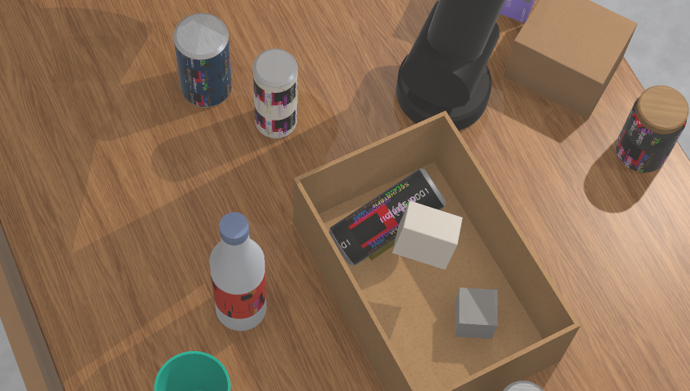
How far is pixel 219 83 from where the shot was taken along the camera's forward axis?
5.320 feet

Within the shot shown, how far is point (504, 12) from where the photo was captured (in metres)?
1.738

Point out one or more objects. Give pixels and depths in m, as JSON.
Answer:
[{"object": "block", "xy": [476, 313], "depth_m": 1.507}]

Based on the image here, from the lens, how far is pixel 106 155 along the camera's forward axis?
1.630 metres

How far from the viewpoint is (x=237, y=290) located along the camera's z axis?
142.1 cm

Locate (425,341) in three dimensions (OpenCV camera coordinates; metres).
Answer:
(0.095, 0.171, 1.536)

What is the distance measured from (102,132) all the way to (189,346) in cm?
30.7

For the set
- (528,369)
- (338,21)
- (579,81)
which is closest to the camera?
(528,369)

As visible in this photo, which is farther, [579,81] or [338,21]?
[338,21]

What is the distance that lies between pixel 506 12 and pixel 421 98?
205mm

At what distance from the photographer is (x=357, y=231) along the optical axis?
59.22 inches

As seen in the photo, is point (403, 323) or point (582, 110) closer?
point (403, 323)

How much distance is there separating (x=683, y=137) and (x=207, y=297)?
53.74 inches

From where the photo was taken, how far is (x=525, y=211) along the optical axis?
1619 millimetres

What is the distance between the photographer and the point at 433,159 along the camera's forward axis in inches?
64.29

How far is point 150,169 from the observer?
162.4cm

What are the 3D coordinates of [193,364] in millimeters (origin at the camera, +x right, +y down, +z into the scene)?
(-167, 186, 1444)

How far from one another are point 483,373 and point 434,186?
0.228 metres
